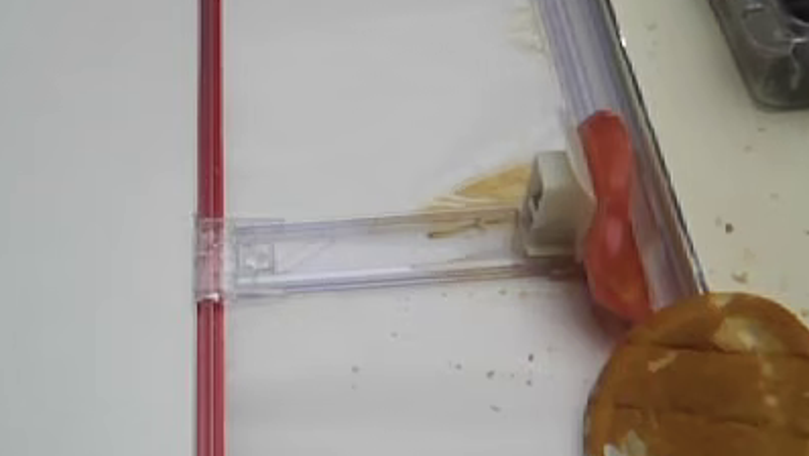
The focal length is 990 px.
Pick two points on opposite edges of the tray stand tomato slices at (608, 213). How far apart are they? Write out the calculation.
Physical span ≈ 8.5 cm
Edges: (595, 113), (623, 325)
Apparent span = √((623 − 595)² + (325 − 113)²) = 214 px
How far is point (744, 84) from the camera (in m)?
0.45
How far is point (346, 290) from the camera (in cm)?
39.8
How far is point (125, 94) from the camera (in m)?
0.46
